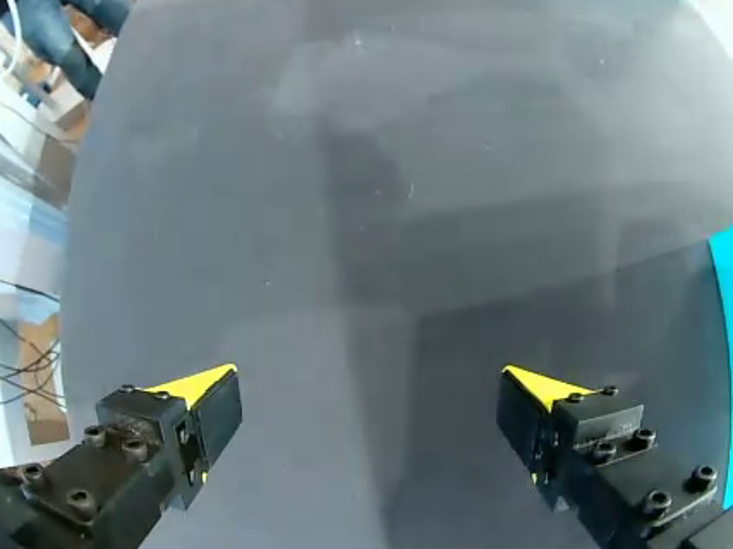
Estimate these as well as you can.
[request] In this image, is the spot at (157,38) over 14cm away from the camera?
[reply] yes
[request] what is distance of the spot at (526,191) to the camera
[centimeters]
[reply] around 25.7cm
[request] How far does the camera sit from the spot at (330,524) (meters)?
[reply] around 0.221m
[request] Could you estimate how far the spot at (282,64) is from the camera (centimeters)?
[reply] around 30.2cm
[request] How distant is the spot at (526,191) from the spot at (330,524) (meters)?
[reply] around 0.295m
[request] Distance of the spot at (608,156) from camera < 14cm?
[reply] no
